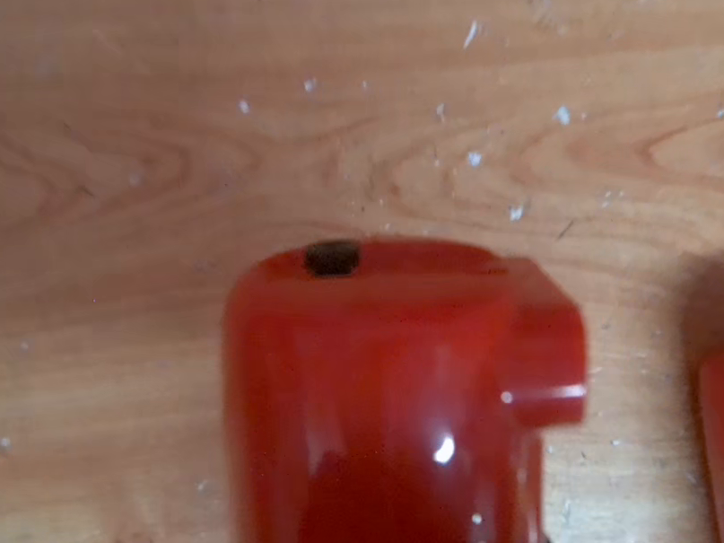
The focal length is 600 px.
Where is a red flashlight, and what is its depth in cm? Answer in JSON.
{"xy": [384, 444], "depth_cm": 5.8}
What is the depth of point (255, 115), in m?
0.163
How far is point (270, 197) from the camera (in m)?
0.163
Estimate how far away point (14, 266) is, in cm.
16.0
